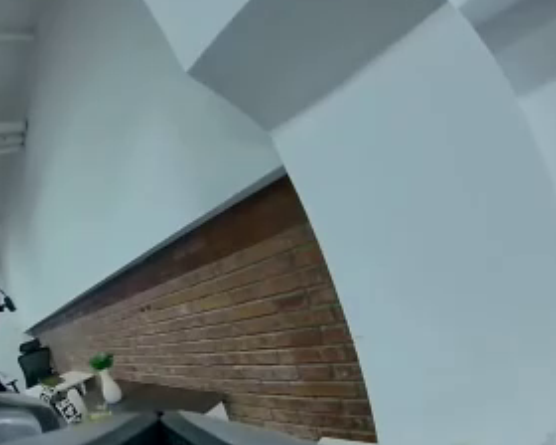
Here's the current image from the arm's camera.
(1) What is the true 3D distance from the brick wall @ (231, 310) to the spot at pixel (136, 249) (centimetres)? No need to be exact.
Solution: 45
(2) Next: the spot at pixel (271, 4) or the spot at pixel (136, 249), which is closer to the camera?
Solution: spot at pixel (271, 4)
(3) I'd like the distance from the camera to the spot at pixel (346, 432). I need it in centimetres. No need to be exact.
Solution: 85
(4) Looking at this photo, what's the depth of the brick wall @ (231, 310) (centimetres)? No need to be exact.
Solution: 105
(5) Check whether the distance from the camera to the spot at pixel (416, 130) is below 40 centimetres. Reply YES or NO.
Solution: NO.
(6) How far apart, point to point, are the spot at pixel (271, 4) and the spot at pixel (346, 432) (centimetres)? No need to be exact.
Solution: 109
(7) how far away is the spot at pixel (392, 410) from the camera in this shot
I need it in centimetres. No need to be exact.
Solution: 58
